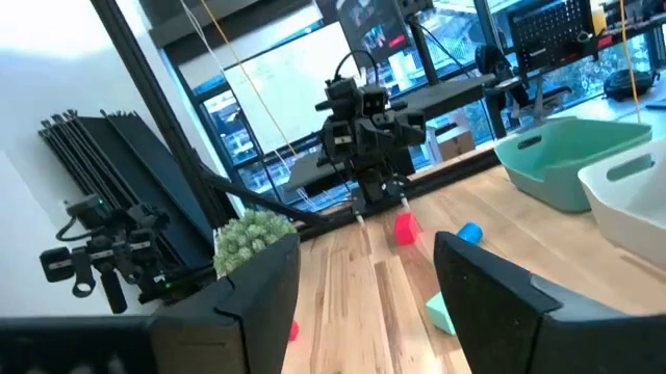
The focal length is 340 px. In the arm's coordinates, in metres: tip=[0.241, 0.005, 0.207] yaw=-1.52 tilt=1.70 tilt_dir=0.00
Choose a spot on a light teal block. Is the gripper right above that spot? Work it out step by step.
Light teal block: pixel (435, 306)
Spot straight below the gripper: below the picture
Offset right in the picture ≈ 0.027 m
Offset up in the picture ≈ 0.225 m
Picture right, in the arm's axes = (cos(yaw), sin(yaw)) = (cos(-1.52), sin(-1.52)) = (0.051, -0.999)
Picture up, in the arm's axes = (-sin(yaw), cos(yaw)) = (0.999, 0.051)
Move = offset right · picture right + offset up · picture up = 0.027 · (0.051, -0.999) + 0.225 · (0.999, 0.051) = (0.226, -0.015) m
Target = tip + move = (0.241, 0.005) + (0.226, -0.015) = (0.467, -0.010) m
Length of the move = √(0.226² + (-0.015)²) = 0.226 m
Lined up (within 0.02 m)? 0.226 ≥ 0.02, so no
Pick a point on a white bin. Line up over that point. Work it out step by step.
White bin: pixel (622, 181)
Spot straight below the gripper: below the picture
Offset right in the picture ≈ 0.293 m
Offset up in the picture ≈ 0.291 m
Picture right, in the arm's axes = (cos(yaw), sin(yaw)) = (cos(-1.52), sin(-1.52)) = (0.051, -0.999)
Picture up, in the arm's axes = (-sin(yaw), cos(yaw)) = (0.999, 0.051)
Move = offset right · picture right + offset up · picture up = 0.293 · (0.051, -0.999) + 0.291 · (0.999, 0.051) = (0.306, -0.278) m
Target = tip + move = (0.241, 0.005) + (0.306, -0.278) = (0.547, -0.273) m
Length of the move = √(0.306² + (-0.278)²) = 0.413 m
Lined up already (within 0.02 m)? 0.413 ≥ 0.02, so no
